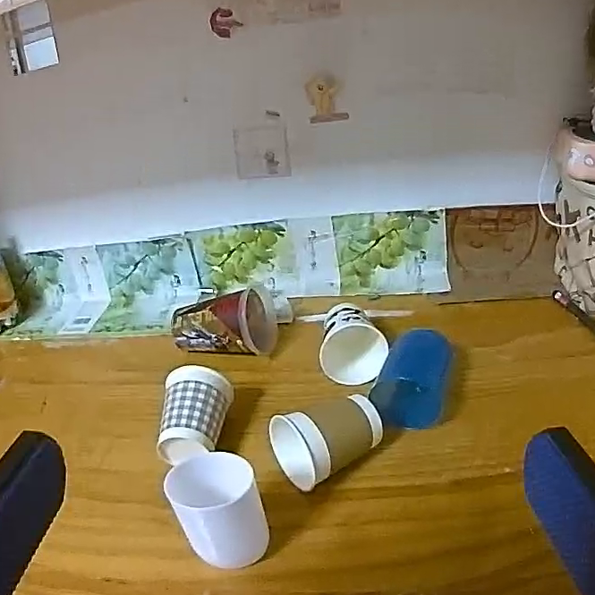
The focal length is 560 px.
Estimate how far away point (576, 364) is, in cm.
54.7
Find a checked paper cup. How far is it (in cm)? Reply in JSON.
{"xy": [194, 412], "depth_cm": 49.5}
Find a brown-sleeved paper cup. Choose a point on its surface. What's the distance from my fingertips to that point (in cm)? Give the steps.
Where the fingertips would meet: pixel (301, 427), depth: about 12.9 cm
Brown-sleeved paper cup: pixel (324, 442), depth: about 44.0 cm
Ahead = object depth - fingertip depth = 44.0 - 12.9 = 31.1 cm
Right of the fingertips: about 2.1 cm
Down from the fingertips: about 10.1 cm
Straight-line distance = sqrt(ahead^2 + right^2 + down^2) = sqrt(31.1^2 + 2.1^2 + 10.1^2) = 32.8 cm
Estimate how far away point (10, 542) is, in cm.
8.2
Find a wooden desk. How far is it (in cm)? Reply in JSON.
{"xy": [467, 546], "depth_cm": 38.1}
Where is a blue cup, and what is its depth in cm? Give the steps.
Pixel: (413, 378)
Opposite edges: (383, 365), (453, 399)
Size in pixels = sqrt((453 - 383)^2 + (399 - 365)^2) = 78 px
True size: about 7.4 cm
Depth = focal length * true size / size in pixels = 560 * 7.4 / 78 = 53.1 cm
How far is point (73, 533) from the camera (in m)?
0.436
